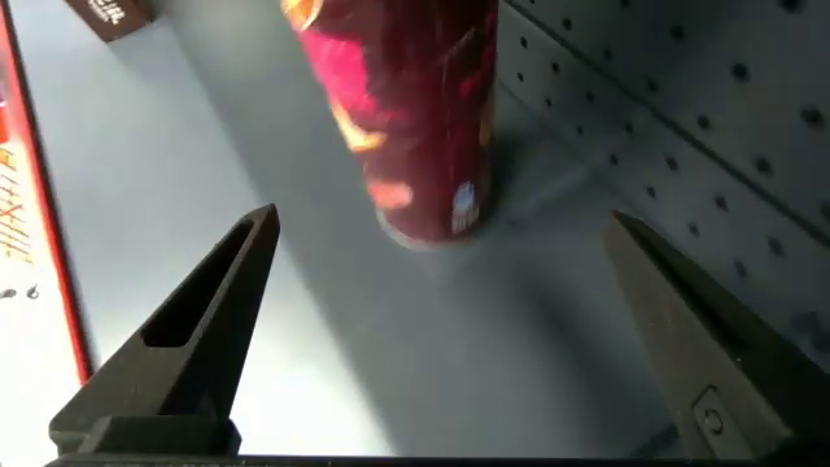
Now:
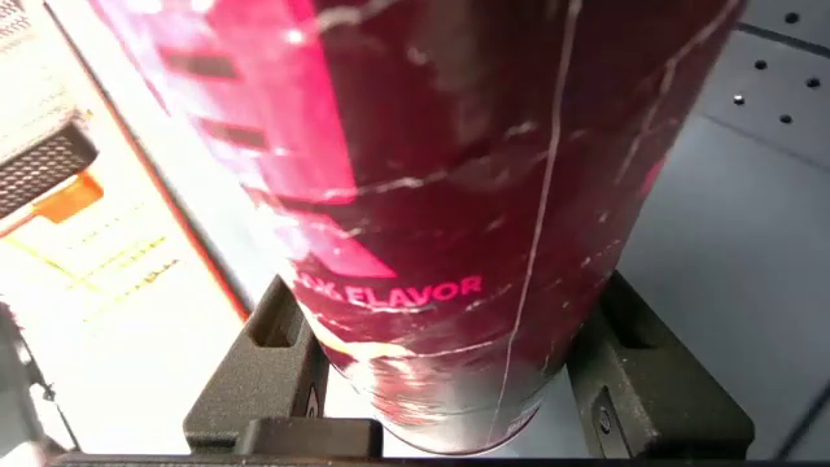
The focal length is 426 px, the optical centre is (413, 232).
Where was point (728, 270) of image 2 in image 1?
[544, 333]
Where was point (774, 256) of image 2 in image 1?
[596, 326]
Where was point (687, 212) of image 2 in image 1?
[531, 259]
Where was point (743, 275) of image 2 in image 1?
[557, 342]
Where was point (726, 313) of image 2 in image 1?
[523, 380]
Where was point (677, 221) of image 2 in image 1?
[516, 267]
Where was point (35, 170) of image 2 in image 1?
out of view
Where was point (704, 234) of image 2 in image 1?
[537, 288]
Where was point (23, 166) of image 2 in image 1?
out of view
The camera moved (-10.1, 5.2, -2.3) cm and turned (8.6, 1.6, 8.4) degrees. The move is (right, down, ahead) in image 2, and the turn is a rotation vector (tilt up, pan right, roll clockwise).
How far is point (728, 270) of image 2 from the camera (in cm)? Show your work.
Match in image 1: (544, 333)
Lens distortion: small
Without the rotation = (544, 333) rotated by (-8.6, -1.6, -8.4) degrees = (555, 381)
Parallax in x = 555 − 728 = -173 px
Pixels from centre = 555 − 413 = 142 px
Depth = (focal length × move right − pixels from centre × move ahead) ÷ parallax = (426 × (-10.1) − 142 × (-2.3)) ÷ (-173) = (-4302.6 − (-326.6)) ÷ (-173) = -3976 ÷ (-173) = 23.0 cm
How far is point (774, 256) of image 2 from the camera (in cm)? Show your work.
Match in image 1: (596, 326)
Lens distortion: small
Without the rotation = (596, 326) rotated by (-8.6, -1.6, -8.4) degrees = (606, 366)
Parallax in x = 606 − 774 = -168 px
Pixels from centre = 606 − 413 = 193 px
Depth = (focal length × move right − pixels from centre × move ahead) ÷ parallax = (426 × (-10.1) − 193 × (-2.3)) ÷ (-168) = (-4302.6 − (-443.9)) ÷ (-168) = -3858.7 ÷ (-168) = 23.0 cm
